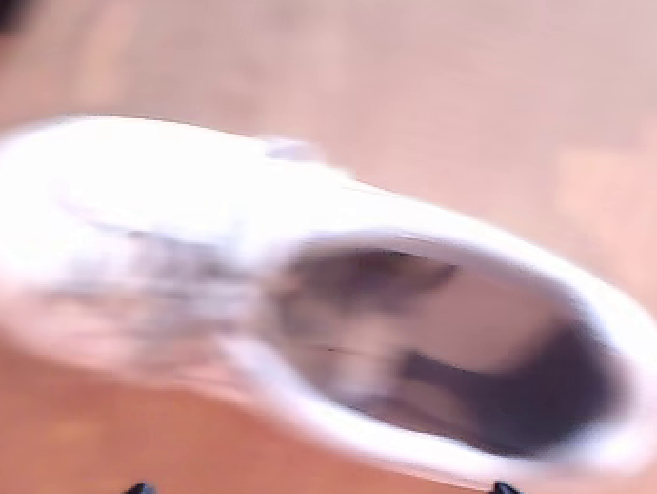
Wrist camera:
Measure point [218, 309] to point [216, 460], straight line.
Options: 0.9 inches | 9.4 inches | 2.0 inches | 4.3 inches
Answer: 4.3 inches
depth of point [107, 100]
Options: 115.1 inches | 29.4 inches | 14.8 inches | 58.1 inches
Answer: 14.8 inches
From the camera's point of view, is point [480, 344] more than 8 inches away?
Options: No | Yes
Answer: Yes
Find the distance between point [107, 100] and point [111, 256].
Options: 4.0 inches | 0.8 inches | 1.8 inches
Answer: 4.0 inches
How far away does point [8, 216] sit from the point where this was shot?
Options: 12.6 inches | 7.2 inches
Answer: 12.6 inches
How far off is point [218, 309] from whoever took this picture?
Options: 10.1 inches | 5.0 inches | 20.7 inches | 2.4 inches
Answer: 10.1 inches
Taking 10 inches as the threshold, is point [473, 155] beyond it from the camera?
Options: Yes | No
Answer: Yes
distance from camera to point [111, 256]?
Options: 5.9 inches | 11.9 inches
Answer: 11.9 inches
